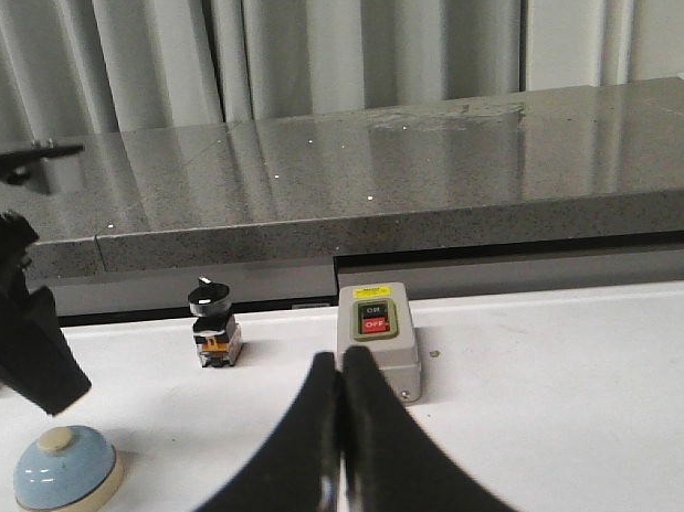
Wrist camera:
Distance of the point at x=60, y=80 from the lens? No need to be exact.
Answer: 1.11 m
How far does the camera sit from the point at x=125, y=393? No need to be exact.
Answer: 0.46 m
Camera-to-point at x=534, y=418 range? No need to be exact.
Answer: 0.38 m
I'd like the distance from the camera to the point at x=144, y=16. No need to be exact.
Answer: 1.04 m
For this photo, is the point at x=42, y=398 or the point at x=285, y=403 closer to the camera?
Answer: the point at x=42, y=398
